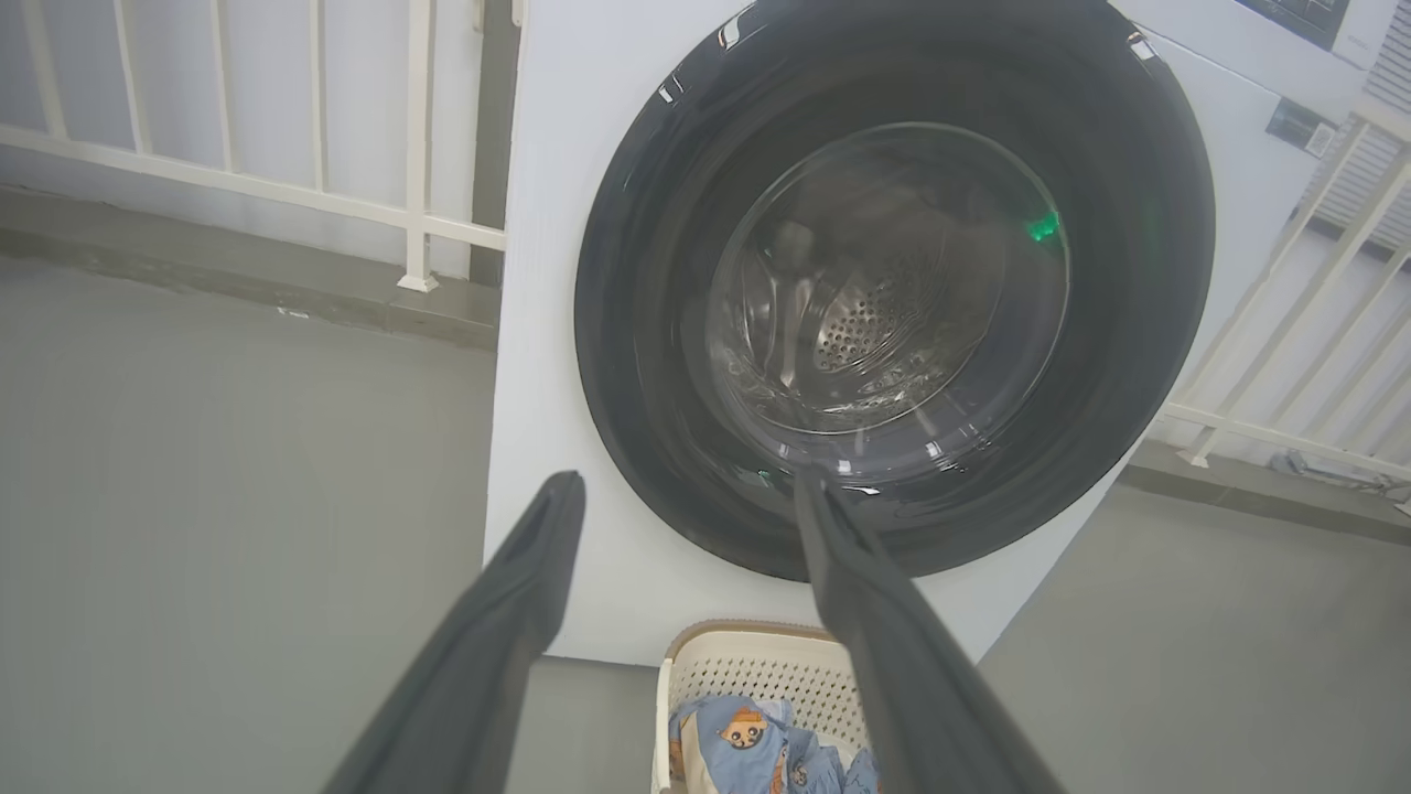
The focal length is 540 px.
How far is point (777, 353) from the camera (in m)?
0.493
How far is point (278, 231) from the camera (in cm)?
125.5
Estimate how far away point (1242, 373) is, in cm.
146.7
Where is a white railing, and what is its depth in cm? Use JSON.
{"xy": [326, 201], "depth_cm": 115.1}
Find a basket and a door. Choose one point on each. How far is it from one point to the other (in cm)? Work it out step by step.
Basket: pixel (728, 678), depth ≈ 58.5 cm
Door: pixel (661, 364), depth ≈ 42.2 cm
Gap across the image ≈ 32.5 cm
Depth gap = 58.5 − 42.2 = 16.3 cm
Distance = √(gap across the image² + depth gap²) = √(32.5² + 16.3²) = 36.4 cm
